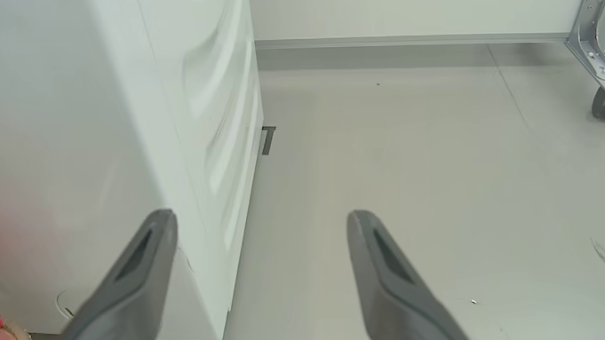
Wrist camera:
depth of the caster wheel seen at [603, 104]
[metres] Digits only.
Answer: 0.79
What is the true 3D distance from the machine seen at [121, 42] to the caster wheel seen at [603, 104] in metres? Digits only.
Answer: 0.80
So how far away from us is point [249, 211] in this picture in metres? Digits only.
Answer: 0.66
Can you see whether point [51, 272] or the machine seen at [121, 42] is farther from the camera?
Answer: point [51, 272]
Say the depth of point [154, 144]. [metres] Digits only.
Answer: 0.29
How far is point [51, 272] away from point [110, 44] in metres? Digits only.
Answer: 0.25
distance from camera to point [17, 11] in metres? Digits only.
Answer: 0.21
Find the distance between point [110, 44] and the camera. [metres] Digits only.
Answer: 0.23
